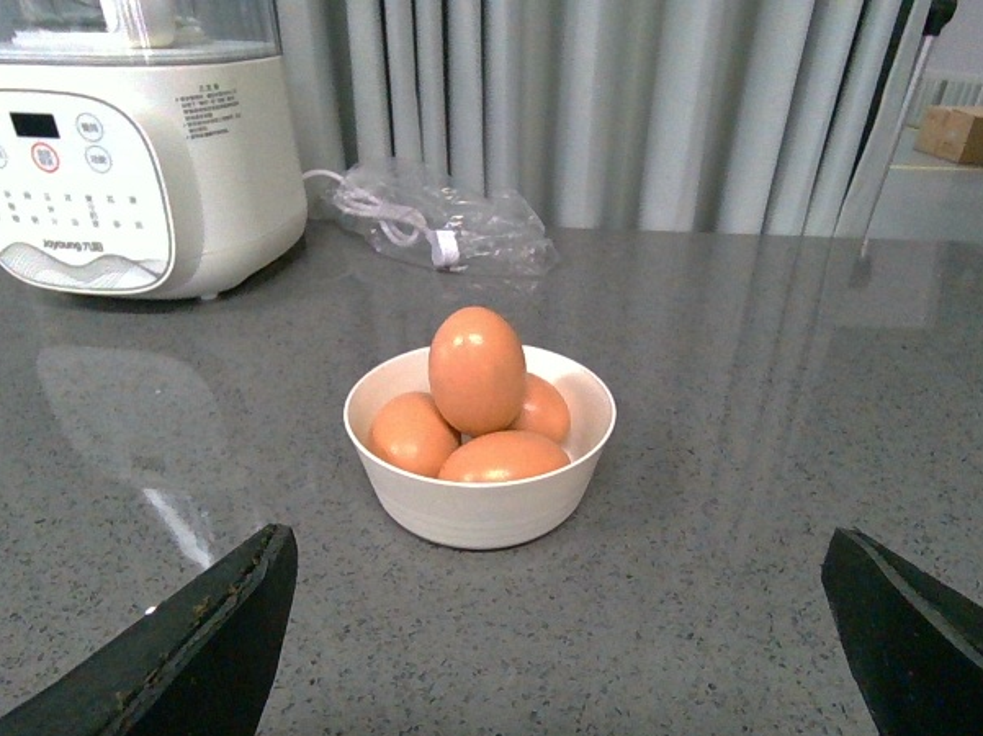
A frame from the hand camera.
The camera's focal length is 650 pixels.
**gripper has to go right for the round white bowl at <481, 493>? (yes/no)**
no

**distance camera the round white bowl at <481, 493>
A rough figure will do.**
24 cm

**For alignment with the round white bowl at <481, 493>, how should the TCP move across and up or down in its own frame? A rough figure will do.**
1 cm to the left / 8 cm down

